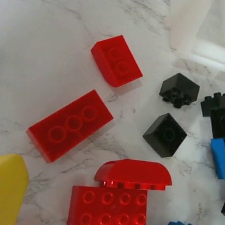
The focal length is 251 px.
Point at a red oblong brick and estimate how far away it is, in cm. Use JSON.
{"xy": [72, 125], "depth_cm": 20.8}
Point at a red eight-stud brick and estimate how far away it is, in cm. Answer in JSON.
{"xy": [109, 206], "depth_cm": 20.2}
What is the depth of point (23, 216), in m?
0.187
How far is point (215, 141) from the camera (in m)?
0.300
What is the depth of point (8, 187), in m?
0.082
